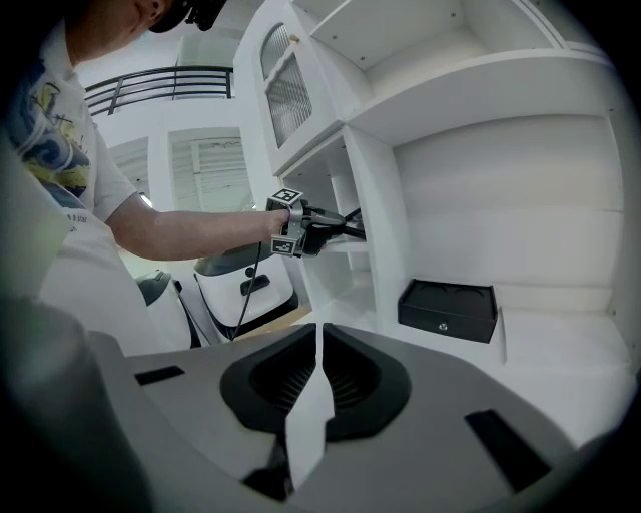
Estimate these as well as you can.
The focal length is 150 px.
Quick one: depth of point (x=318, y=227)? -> About 361 mm.
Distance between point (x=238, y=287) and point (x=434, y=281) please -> About 833 mm.
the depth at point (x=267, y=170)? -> About 1056 mm.
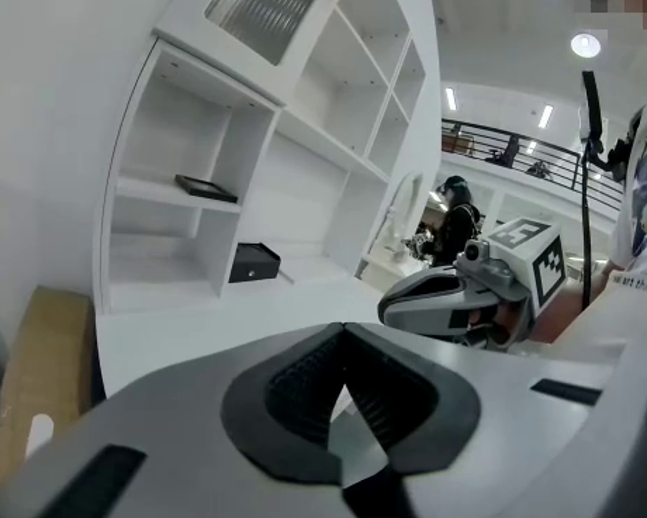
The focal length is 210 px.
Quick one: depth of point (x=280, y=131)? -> About 641 mm.
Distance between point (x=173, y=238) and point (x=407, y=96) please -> About 1141 mm.
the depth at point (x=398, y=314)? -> About 172 mm.
